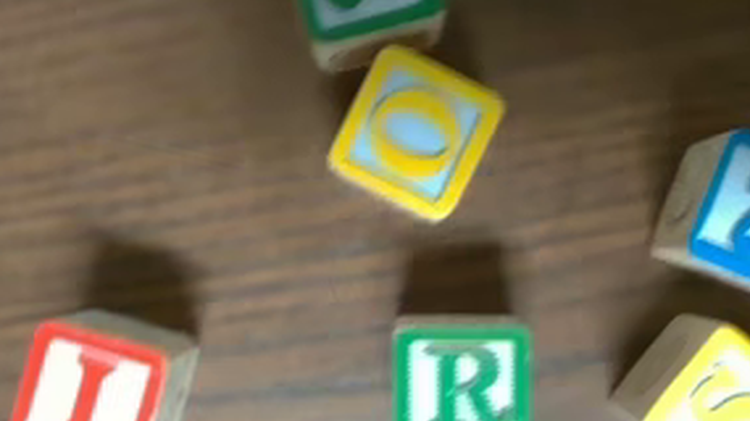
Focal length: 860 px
Operator: Is the gripper opening of 4.9 cm wide enough to fit around the yellow-faced cube near (417, 135)?
1) Yes
2) No
Robot: 1
Operator: When the green block near (461, 364) is moved to the yellow-faced cube near (417, 135), is the motion up or down in the image?
1) down
2) up
Robot: 2
